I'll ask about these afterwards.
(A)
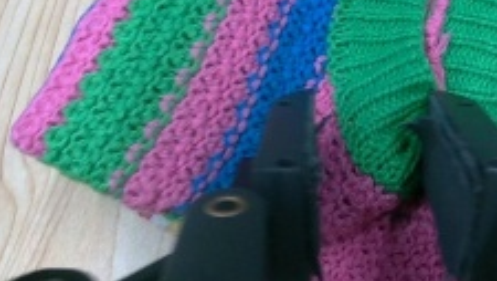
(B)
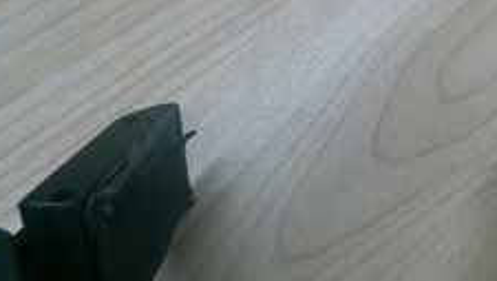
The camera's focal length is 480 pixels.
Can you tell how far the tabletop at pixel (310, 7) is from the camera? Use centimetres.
It's 12.2 centimetres away.
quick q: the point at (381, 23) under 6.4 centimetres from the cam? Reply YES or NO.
NO.
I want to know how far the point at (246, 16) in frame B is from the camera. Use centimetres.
The depth is 12.4 centimetres.
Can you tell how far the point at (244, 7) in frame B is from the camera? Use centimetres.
12.5 centimetres.
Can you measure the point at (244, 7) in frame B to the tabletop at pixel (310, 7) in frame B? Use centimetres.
Around 1.7 centimetres, point to point.
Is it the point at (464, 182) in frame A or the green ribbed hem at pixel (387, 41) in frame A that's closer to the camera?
The closer one is the point at (464, 182) in frame A.
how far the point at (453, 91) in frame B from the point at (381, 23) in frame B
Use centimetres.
They're about 2.6 centimetres apart.
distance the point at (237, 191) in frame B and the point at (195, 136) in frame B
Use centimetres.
Somewhere around 1.7 centimetres.
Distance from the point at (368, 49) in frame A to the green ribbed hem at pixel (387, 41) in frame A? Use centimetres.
Close to 0.5 centimetres.
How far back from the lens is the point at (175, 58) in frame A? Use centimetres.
I'd say 11.6 centimetres.
